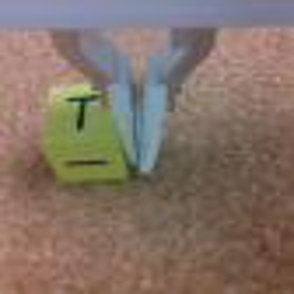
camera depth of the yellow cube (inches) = 7
